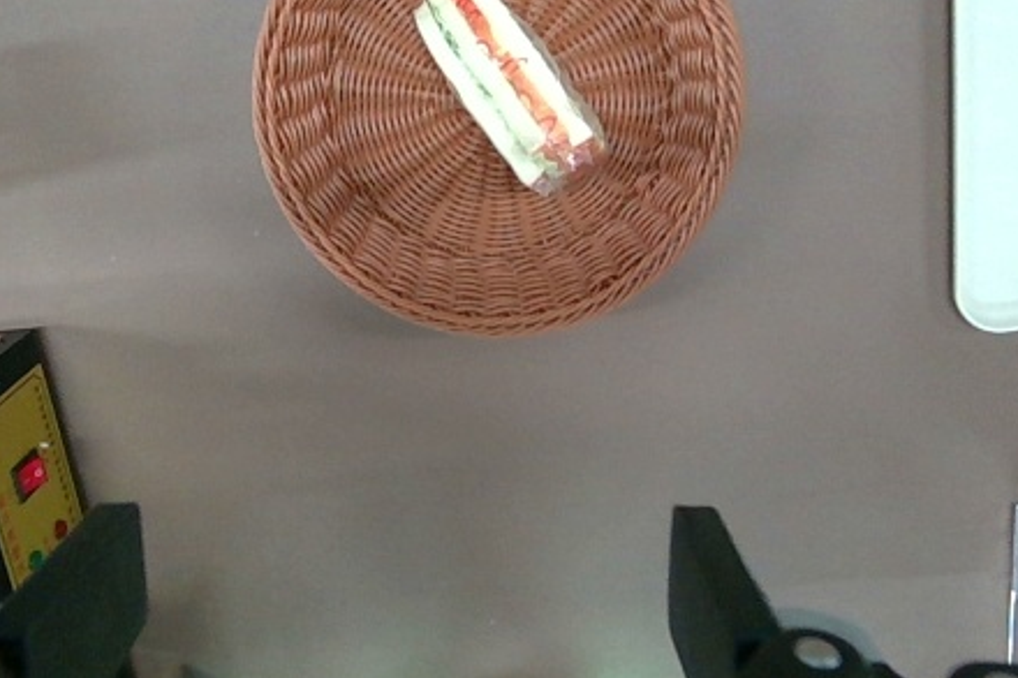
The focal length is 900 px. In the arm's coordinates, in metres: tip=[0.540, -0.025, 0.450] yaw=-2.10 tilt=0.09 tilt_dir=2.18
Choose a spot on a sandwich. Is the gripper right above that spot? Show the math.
Sandwich: pixel (503, 79)
Spot straight below the gripper: (483, 147)
Error right in the image ≈ 0.012 m
Error up in the image ≈ 0.050 m
Image right, in the arm's axes = (cos(yaw), sin(yaw)) = (cos(-2.10), sin(-2.10)) = (-0.505, -0.863)
Image up, in the arm's axes = (-sin(yaw), cos(yaw)) = (0.863, -0.505)
Move = error right × image right + error up × image up = 0.012 × (-0.505, -0.863) + 0.050 × (0.863, -0.505) = (0.037, -0.036) m
Goal = tip + move = (0.540, -0.025) + (0.037, -0.036) = (0.577, -0.061) m
Length of the move = √(0.037² + (-0.036)²) = 0.052 m
Lined up (within 0.02 m)? 0.052 ≥ 0.02, so no
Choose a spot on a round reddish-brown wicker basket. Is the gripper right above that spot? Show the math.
Round reddish-brown wicker basket: pixel (341, 139)
Spot straight below the gripper: (483, 147)
Error right in the image ≈ -0.094 m
Error up in the image ≈ 0.004 m
Image right, in the arm's axes = (cos(yaw), sin(yaw)) = (cos(-2.10), sin(-2.10)) = (-0.505, -0.863)
Image up, in the arm's axes = (-sin(yaw), cos(yaw)) = (0.863, -0.505)
Move = error right × image right + error up × image up = -0.094 × (-0.505, -0.863) + 0.004 × (0.863, -0.505) = (0.051, 0.079) m
Goal = tip + move = (0.540, -0.025) + (0.051, 0.079) = (0.591, 0.054) m
Length of the move = √(0.051² + 0.079²) = 0.094 m
Lined up (within 0.02 m)? 0.094 ≥ 0.02, so no
